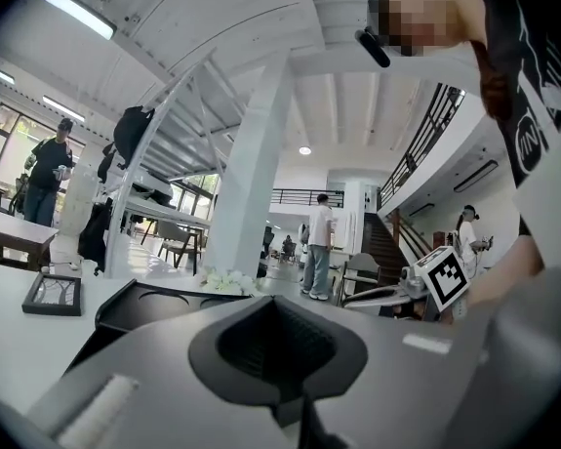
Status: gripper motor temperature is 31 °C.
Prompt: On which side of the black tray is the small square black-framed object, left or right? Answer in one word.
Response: Left

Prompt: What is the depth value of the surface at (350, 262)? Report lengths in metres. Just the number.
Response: 2.11

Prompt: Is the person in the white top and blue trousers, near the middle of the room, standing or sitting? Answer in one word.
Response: Standing

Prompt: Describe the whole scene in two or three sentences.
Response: This is a bright indoor space with white walls, a high white ceiling and an upper level with dark railings. Several people are around the room, and a staircase can be seen in the background. In the foreground there is a pale tabletop with dark objects on it, and part of the gripper fills the bottom of the view.

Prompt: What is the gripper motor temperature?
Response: The gripper motor temperature is 31 °C.

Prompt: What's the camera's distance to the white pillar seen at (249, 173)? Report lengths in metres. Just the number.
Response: 0.72

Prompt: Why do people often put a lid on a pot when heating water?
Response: A lid keeps heat and steam in, so the water boils faster.

